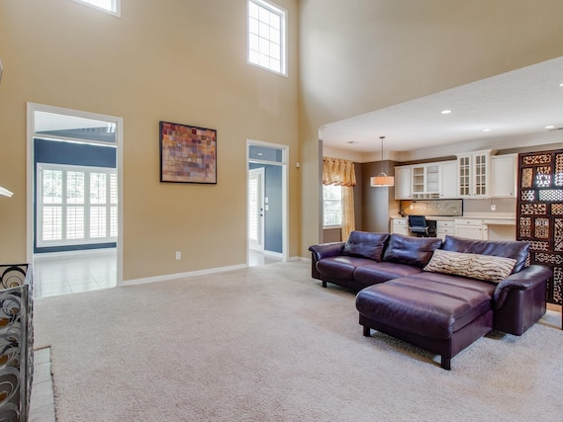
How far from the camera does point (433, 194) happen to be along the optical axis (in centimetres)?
786

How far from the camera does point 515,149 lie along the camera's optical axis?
21.7ft

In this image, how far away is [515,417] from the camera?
170cm

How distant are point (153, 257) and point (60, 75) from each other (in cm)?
268

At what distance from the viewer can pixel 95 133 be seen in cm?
439

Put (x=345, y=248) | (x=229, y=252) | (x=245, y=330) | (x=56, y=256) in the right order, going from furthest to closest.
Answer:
(x=56, y=256) → (x=229, y=252) → (x=345, y=248) → (x=245, y=330)

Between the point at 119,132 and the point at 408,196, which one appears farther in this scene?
the point at 408,196

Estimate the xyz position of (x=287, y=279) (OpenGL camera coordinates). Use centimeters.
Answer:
(9, -107, -482)

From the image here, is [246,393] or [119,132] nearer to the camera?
[246,393]

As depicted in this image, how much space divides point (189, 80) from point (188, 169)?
144 centimetres

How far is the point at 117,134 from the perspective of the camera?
4.36m

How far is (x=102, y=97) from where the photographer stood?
4.22 m

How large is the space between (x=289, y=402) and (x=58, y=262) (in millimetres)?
6489

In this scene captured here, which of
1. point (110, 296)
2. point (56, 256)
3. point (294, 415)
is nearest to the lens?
point (294, 415)

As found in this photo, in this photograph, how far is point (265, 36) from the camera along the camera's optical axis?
6038 millimetres

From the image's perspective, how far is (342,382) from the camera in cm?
205

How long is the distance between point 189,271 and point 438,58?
15.7ft

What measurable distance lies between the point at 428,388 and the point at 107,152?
8.10 metres

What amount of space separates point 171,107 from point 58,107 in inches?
57.0

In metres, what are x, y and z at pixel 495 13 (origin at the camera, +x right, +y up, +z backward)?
(2.47, 2.29, -3.54)

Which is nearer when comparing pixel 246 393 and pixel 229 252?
pixel 246 393

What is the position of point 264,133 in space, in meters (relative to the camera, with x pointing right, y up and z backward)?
(-0.32, 1.48, -5.89)

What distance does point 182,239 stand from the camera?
4935 millimetres
